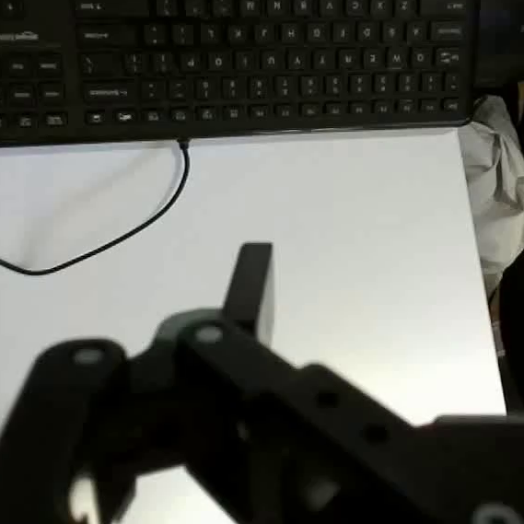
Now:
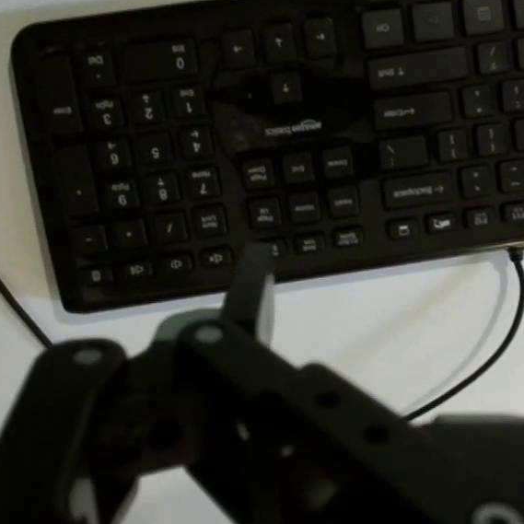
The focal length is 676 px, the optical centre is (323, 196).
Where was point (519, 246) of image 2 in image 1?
[184, 138]
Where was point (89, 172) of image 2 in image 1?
out of view
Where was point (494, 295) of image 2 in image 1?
[171, 171]
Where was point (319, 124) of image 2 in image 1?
[35, 36]
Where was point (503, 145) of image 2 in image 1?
[171, 68]
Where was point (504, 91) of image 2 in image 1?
[173, 30]
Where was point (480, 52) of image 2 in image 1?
[157, 0]
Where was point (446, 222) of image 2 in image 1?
[128, 116]
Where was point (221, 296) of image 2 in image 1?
out of view
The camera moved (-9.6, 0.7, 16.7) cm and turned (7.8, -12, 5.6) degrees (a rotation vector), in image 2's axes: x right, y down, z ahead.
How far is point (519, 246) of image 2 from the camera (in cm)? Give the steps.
Match in image 1: (184, 138)
Lens distortion: small
Without the rotation = (184, 138) rotated by (-7.8, 12, -5.6) degrees = (327, 237)
Disparity in x = 327 - 519 = -192 px
Pixels from centre = 327 - 323 = 4 px
Depth = (focal length * move right - pixels from centre * move ahead) / disparity = (676 * (-9.6) - 4 * 16.7) / (-192) = (-6489.6 - 66.8) / (-192) = -6556.4 / (-192) = 34.1 cm
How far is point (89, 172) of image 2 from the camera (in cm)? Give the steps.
Match in image 1: out of view, so can't triangulate
Depth ~ 31.4 cm
